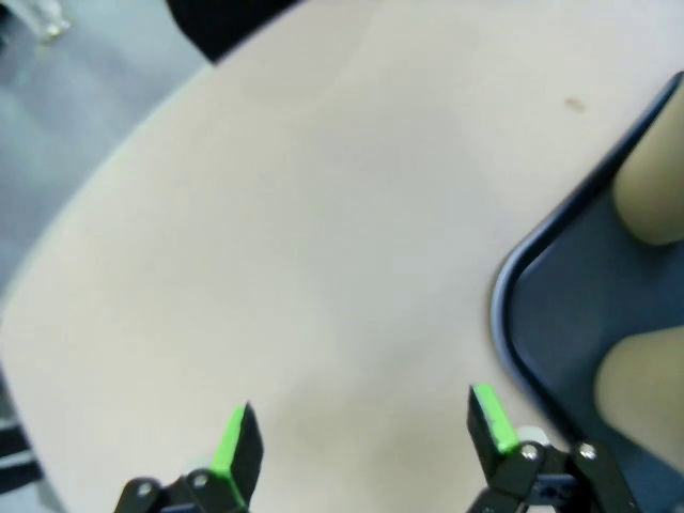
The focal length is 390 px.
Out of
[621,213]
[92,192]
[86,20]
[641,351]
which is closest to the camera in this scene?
[641,351]

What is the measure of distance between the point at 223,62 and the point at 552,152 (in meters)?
0.287

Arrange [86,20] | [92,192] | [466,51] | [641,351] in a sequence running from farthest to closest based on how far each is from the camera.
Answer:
1. [86,20]
2. [92,192]
3. [466,51]
4. [641,351]

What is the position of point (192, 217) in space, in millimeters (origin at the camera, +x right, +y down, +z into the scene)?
(-116, -36, 292)

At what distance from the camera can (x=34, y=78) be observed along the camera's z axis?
1297mm

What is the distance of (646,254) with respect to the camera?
0.698ft

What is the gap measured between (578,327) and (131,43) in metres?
1.870

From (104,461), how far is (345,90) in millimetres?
385

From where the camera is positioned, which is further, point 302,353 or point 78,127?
point 78,127

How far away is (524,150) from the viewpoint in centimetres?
24.5

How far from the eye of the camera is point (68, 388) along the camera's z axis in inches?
11.76

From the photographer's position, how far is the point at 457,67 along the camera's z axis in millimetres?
266

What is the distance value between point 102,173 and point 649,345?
18.06 inches

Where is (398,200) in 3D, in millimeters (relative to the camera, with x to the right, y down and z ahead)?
(39, -42, 259)

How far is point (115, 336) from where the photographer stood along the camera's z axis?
29.3 cm

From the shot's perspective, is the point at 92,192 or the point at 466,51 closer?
the point at 466,51

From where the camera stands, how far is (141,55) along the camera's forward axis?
4.550ft

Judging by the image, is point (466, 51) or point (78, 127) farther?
point (78, 127)

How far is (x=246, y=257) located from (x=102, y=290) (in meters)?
0.150

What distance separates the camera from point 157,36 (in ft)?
4.553

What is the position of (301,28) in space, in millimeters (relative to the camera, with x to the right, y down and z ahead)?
(-34, -209, 304)

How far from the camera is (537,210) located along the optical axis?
0.237 m

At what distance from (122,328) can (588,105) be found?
41.7 cm
